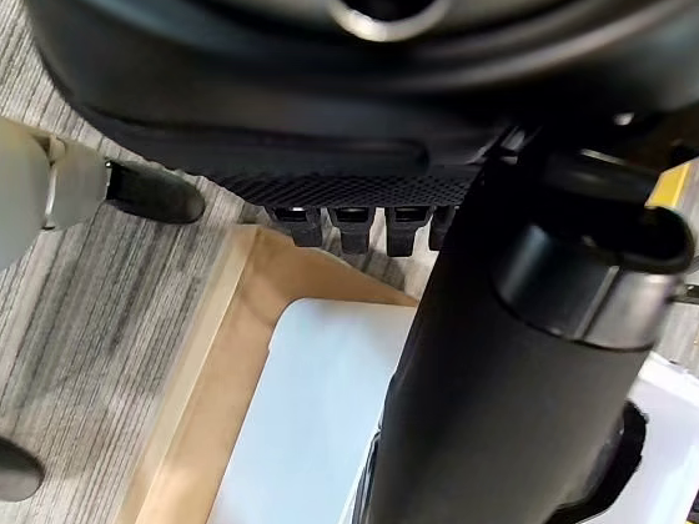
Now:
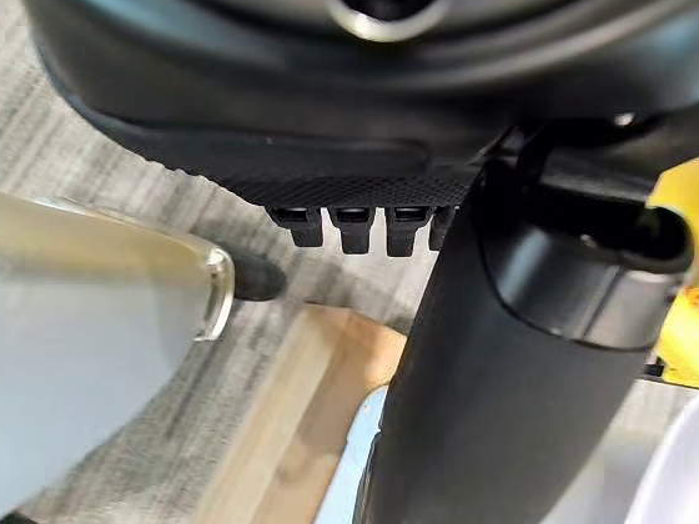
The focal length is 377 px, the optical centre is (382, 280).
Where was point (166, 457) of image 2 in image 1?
[112, 374]
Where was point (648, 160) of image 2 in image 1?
on the gripper
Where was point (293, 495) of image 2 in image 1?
[223, 396]
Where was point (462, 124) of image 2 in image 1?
on the gripper
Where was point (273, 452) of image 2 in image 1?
[200, 360]
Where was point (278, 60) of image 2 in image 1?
on the gripper
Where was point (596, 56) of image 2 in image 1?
on the gripper
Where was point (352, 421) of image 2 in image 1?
[274, 328]
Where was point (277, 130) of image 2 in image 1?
on the gripper
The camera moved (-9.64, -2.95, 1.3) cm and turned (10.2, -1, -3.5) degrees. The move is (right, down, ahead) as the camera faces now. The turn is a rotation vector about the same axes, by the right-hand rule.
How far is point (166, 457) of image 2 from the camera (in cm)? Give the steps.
Same point in image 1: (112, 374)
Lens distortion: small
Corrected for the turn = (112, 374) rotated by (-10.2, 1, 3.5) degrees = (99, 430)
Parallax in x = 99 - 166 = -67 px
Pixels from centre = 99 - 382 = -283 px
Depth = (focal length * move right - pixels from centre * move ahead) / parallax = (377 * (-9.64) - (-283) * 1.3) / (-67) = (-3634.28 - (-367.9)) / (-67) = -3266.38 / (-67) = 48.8 cm
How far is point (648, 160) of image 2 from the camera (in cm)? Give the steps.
Same point in image 1: it moves with the camera, so can't triangulate
Depth by eye ~ 5.4 cm
